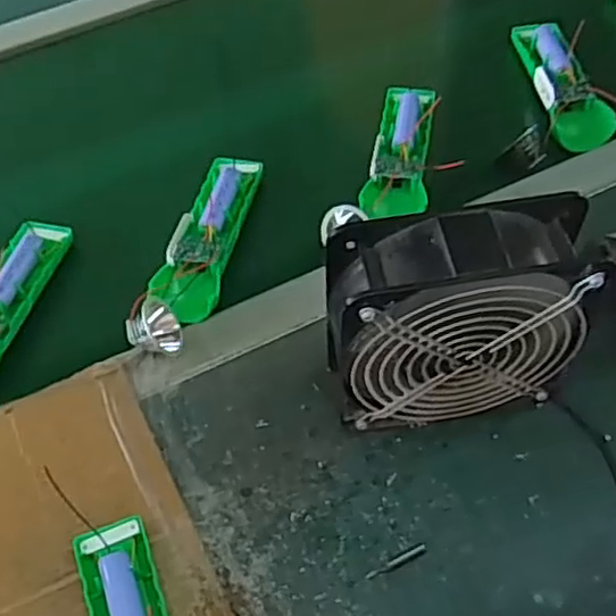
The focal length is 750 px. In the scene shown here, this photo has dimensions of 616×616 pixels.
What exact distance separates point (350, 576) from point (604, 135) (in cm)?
37.7

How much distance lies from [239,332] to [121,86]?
400 mm

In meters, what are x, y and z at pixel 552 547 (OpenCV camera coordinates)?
(0.145, 0.143, 0.430)

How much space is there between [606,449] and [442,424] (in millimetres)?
102

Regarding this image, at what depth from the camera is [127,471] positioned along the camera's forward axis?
0.466 metres

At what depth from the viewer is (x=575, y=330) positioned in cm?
41.8

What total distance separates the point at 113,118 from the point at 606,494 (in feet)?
2.038

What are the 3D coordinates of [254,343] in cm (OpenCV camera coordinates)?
(-3.8, 2.8, 52.8)

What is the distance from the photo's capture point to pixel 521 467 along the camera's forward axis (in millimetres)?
468

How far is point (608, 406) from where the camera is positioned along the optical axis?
474mm

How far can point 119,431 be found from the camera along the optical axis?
1.584ft

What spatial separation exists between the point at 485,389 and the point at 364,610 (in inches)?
6.00

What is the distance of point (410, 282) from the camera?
15.00 inches

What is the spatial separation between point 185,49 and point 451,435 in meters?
0.513

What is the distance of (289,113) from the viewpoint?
1.232 metres

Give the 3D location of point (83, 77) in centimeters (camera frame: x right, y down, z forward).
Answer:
(-23.6, -23.7, 81.5)

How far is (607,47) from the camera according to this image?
69.6 cm

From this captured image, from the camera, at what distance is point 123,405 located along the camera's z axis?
494 millimetres
